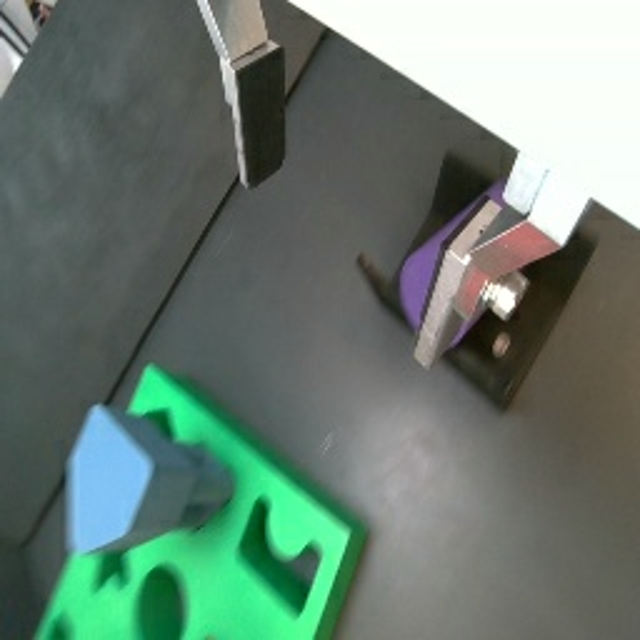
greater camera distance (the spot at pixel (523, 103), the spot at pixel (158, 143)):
the spot at pixel (158, 143)
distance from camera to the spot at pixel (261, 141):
15.7 cm
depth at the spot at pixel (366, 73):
41.2 cm
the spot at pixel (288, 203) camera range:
41.5 cm
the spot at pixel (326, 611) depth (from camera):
27.2 cm
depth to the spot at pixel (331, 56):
43.6 cm
